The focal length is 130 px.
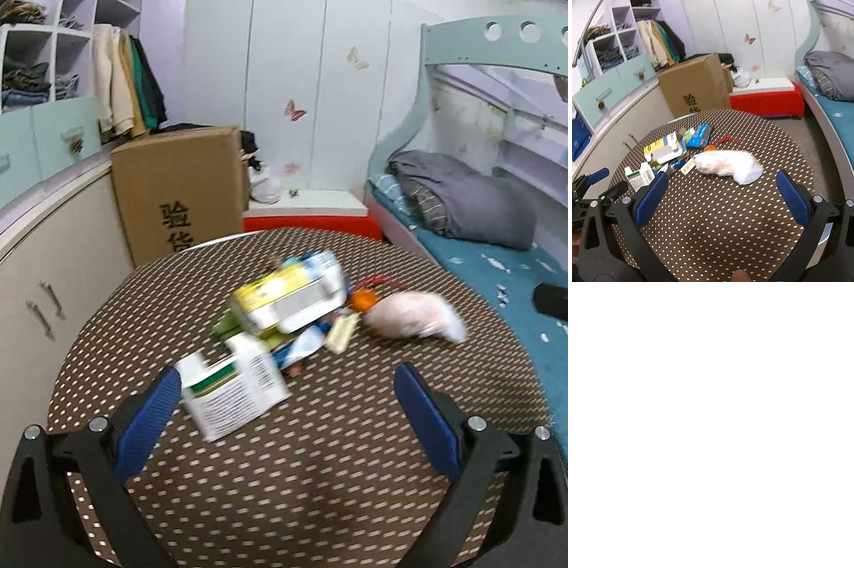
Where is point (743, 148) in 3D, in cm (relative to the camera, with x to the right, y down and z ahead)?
(7.1, 1.7, 30.4)

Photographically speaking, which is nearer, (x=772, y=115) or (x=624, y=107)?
(x=624, y=107)

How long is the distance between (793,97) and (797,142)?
44.9 cm

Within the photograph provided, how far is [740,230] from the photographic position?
0.576 ft

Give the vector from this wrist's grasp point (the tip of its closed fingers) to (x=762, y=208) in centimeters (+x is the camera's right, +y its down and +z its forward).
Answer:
(6.9, 8.5, 6.2)

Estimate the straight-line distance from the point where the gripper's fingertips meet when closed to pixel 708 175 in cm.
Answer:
15.4

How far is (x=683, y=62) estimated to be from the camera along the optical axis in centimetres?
104.1

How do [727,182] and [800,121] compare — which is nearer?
[727,182]

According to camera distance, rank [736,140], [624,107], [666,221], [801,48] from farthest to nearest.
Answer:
[801,48] → [624,107] → [736,140] → [666,221]

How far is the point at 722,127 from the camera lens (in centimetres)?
38.3

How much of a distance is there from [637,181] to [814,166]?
1.15m

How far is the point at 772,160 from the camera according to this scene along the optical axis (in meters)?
0.25

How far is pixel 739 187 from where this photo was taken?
236mm

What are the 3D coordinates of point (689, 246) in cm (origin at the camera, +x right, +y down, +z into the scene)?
(-4.4, 18.1, 17.3)

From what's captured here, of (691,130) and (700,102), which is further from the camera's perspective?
(700,102)

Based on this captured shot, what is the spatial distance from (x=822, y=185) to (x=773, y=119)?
907mm

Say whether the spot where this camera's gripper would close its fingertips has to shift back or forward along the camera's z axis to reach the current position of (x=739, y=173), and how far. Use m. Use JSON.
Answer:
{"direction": "forward", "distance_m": 0.101}

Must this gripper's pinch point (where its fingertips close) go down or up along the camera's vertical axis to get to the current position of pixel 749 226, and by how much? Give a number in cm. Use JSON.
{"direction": "down", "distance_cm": 10.9}

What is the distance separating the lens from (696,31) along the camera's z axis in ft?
3.71

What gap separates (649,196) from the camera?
0.08 m

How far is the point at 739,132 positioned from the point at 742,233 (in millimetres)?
248

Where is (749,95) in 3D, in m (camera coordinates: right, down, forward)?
(0.358, -0.448, 1.230)

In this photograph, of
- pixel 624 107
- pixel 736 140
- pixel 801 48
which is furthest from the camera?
pixel 801 48

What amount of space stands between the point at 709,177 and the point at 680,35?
1570mm

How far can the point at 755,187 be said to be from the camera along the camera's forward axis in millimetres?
226

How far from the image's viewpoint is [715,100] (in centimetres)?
97.9

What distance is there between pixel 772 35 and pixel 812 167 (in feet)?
4.49
